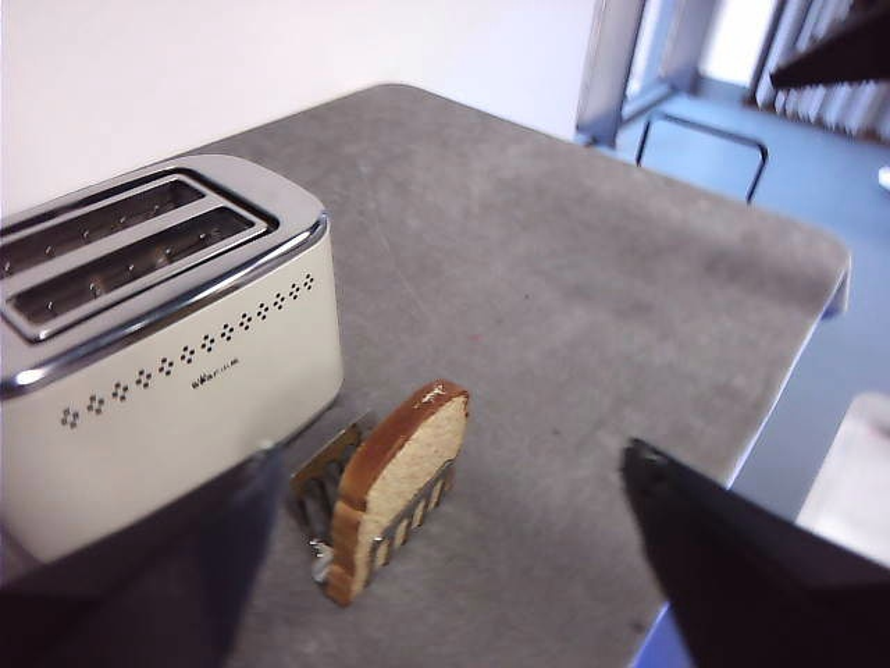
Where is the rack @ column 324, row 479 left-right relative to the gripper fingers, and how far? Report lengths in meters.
left by 0.098
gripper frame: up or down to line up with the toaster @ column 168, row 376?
down
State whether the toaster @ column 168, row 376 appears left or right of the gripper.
left
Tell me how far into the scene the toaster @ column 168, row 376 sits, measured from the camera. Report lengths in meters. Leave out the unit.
0.359
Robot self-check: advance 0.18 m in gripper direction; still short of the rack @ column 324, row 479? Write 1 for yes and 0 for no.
1
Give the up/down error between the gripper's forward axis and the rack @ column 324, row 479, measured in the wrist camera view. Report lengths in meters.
down by 0.197
